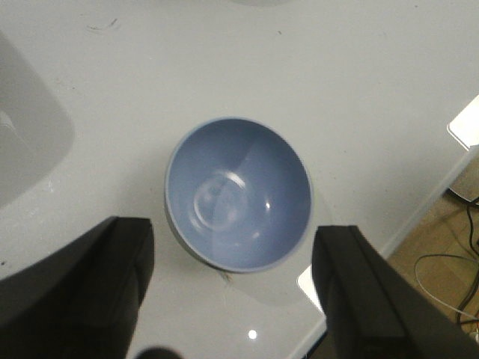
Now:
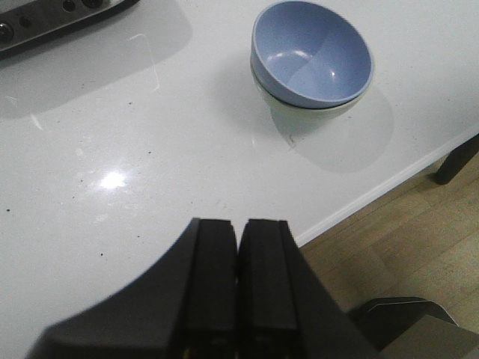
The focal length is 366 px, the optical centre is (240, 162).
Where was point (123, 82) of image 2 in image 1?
out of view
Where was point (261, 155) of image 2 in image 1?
[195, 307]
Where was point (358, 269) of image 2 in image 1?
hidden
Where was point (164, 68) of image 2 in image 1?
[43, 197]
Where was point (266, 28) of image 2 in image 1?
[180, 160]
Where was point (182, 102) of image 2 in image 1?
hidden
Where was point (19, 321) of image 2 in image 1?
out of view
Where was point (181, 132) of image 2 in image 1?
hidden
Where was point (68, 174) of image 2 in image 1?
out of view
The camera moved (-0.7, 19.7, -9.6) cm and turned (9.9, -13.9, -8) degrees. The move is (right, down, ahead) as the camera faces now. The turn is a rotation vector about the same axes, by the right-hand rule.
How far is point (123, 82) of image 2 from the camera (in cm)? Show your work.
In image 1: out of view, so can't triangulate
Depth ≈ 46.4 cm
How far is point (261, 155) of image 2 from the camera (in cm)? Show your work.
In image 1: (195, 307)
Lens distortion: small
Without the rotation = (195, 307) rotated by (-9.9, 13.9, 8) degrees = (258, 383)
Parallax in y = 383 − 155 = 228 px
Pixels from centre = 383 − 162 = 221 px
Depth = (focal length × move down − pixels from centre × move ahead) / parallax = (366 × 19.7 − 221 × (-9.6)) / 228 = (7210.2 − (-2121.6)) / 228 = 9331.8 / 228 = 40.9 cm
